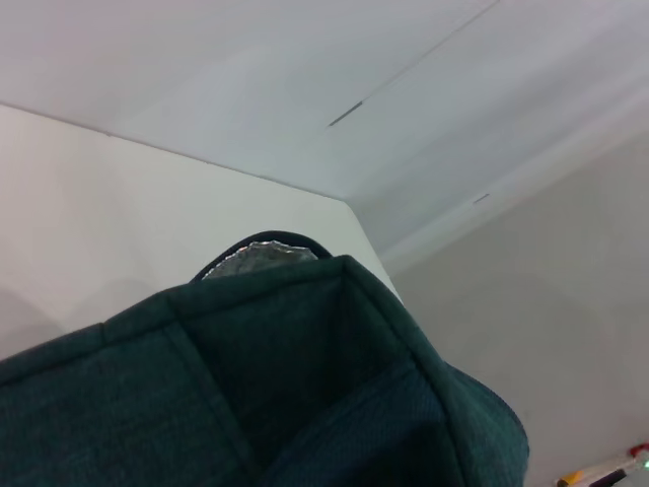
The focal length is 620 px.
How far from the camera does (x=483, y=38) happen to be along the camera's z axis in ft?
2.013

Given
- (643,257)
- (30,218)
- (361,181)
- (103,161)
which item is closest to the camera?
(30,218)

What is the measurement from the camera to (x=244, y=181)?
0.627m

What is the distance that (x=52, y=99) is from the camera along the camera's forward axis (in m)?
0.400

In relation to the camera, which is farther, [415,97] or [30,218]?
[415,97]

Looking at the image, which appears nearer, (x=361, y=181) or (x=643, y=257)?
(x=361, y=181)

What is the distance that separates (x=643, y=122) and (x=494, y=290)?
17.98 inches

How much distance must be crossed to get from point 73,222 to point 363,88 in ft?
1.032

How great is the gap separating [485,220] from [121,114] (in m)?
1.061

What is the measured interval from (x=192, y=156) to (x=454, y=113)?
1.175ft

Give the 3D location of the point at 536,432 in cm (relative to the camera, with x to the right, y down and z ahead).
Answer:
(48.3, 41.3, 137.7)

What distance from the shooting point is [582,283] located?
135.4 cm

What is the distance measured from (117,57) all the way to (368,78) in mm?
256

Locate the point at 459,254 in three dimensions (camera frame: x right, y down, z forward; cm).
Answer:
(32.3, 1.9, 141.1)

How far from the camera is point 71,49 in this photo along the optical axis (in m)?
0.369

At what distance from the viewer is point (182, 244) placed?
1.532ft

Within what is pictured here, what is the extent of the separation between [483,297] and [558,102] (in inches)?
23.15

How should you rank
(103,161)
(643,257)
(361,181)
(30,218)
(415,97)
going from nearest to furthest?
(30,218)
(103,161)
(415,97)
(361,181)
(643,257)

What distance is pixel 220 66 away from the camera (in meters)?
0.452

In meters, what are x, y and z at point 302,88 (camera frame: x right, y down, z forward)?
(-0.013, -0.136, 0.535)

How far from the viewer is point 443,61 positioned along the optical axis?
2.024 feet

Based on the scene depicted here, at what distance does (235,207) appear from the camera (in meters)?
0.577

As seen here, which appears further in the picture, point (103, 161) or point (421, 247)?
point (421, 247)
